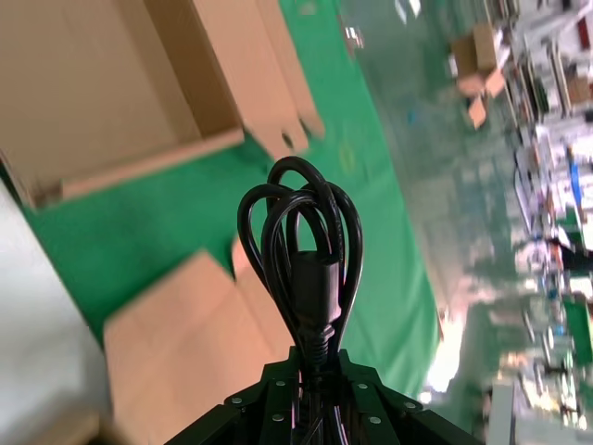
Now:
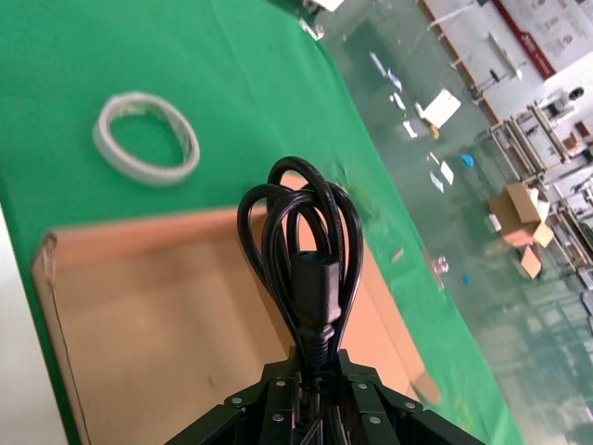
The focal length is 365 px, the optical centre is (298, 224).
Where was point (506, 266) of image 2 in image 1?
[454, 115]
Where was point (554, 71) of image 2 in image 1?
out of view
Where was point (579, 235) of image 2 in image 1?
[530, 92]
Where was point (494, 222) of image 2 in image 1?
[452, 64]
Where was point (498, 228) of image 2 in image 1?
[454, 72]
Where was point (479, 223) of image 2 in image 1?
[437, 65]
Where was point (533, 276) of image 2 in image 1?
[476, 127]
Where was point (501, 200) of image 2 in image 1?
[464, 42]
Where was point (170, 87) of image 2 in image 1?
out of view
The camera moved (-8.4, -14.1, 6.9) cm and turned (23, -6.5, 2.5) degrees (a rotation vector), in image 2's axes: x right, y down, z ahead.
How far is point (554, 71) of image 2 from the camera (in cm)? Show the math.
Same point in image 1: out of view, so can't triangulate
Estimated depth ≈ 603.5 cm
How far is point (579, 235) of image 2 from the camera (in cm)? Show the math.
Same point in image 1: (530, 92)
Lens distortion: small
Corrected for the turn = (530, 92) rotated by (-23, 6.5, -2.5) degrees = (571, 229)
Disparity in x = 571 − 579 = -8 px, too small to triangulate
Estimated depth ≈ 569.5 cm
